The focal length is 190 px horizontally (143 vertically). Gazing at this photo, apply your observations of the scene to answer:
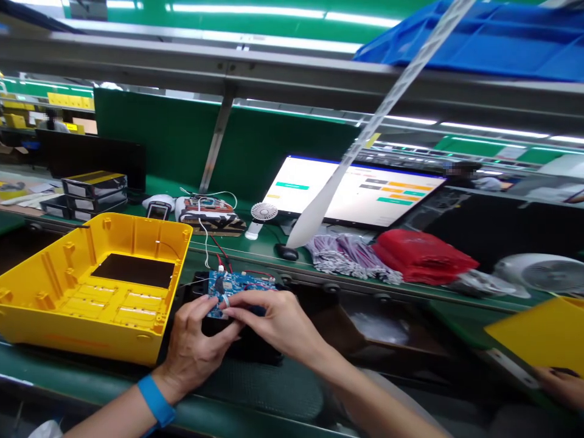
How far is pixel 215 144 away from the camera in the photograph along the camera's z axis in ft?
2.510

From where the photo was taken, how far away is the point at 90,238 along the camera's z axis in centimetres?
29.0

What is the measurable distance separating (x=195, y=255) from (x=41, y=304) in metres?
0.409

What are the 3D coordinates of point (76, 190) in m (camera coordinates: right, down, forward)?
(-0.603, -0.119, 0.364)

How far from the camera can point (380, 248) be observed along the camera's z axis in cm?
95.4

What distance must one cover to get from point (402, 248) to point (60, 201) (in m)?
1.192

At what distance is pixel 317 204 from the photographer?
1.428ft

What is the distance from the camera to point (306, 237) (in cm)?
48.6

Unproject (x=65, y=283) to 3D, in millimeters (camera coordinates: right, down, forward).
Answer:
(-438, 189, 244)

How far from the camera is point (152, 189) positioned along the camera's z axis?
0.748 metres

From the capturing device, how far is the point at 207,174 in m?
0.834

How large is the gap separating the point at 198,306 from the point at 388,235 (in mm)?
824

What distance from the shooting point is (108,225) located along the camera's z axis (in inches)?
13.77

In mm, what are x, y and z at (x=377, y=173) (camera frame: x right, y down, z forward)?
(258, -206, 877)

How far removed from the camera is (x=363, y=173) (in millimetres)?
854

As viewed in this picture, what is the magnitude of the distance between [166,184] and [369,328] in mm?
1149
